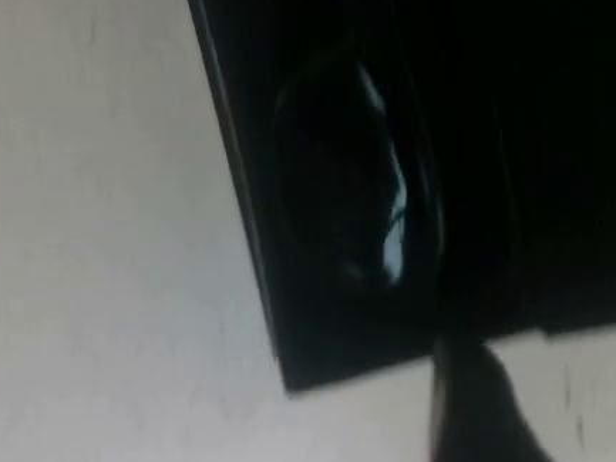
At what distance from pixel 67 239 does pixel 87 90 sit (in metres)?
0.043

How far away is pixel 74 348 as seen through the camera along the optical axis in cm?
24.8

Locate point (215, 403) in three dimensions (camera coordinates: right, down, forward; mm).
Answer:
(-27, 50, 248)

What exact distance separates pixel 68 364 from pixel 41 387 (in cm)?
1.0

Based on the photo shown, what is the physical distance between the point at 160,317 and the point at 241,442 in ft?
0.141

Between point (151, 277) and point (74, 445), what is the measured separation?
2.09 inches

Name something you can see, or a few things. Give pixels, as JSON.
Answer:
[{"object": "glasses", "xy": [363, 184]}, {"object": "case", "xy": [583, 91]}]

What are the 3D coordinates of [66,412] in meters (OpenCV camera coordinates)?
(-0.070, 0.052, 0.248)

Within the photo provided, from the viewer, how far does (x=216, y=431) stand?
0.813 feet

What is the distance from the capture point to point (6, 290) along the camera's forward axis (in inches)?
9.70

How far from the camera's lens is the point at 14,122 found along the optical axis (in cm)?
24.1

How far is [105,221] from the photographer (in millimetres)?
245

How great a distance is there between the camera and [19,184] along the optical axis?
0.798 ft

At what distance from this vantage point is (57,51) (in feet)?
0.787

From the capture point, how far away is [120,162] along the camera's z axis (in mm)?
244
